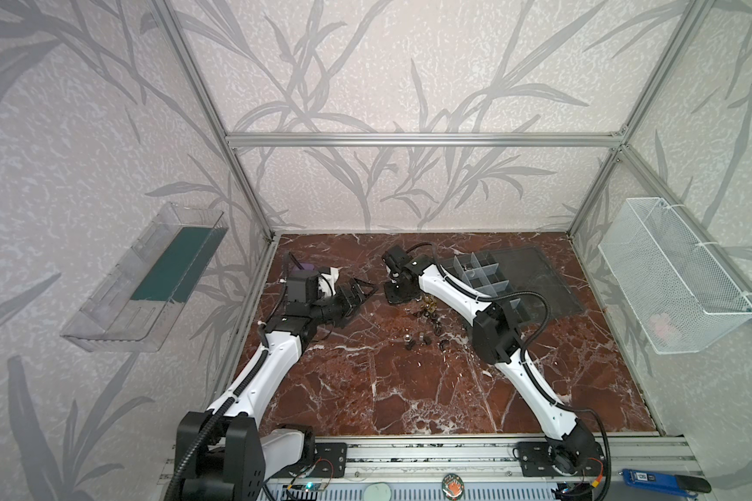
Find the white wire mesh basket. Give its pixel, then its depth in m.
(680, 308), 0.776 m
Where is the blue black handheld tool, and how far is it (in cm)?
(681, 485), 74.3 cm
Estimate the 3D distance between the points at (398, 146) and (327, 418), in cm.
80.8
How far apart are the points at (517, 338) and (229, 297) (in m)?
0.88
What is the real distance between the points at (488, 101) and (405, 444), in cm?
94.3
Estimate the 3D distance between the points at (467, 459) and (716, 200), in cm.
81.9
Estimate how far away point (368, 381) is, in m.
0.88
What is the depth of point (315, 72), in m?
0.84
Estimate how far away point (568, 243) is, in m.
1.22
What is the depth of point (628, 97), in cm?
89.4
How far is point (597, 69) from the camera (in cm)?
84.4
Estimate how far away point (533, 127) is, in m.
0.97
